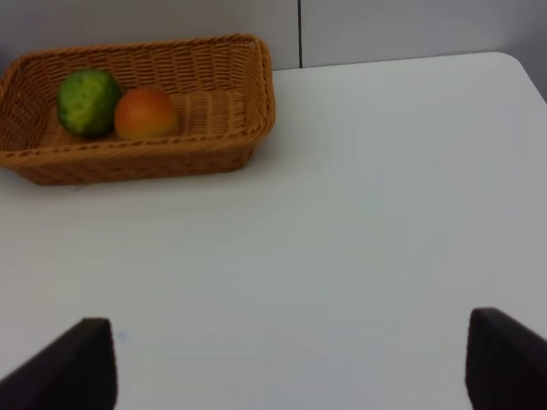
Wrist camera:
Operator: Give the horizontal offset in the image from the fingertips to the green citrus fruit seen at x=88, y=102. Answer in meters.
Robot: Left by 0.182 meters.
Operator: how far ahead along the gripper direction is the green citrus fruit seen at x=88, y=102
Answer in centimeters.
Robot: 40.8 centimeters.
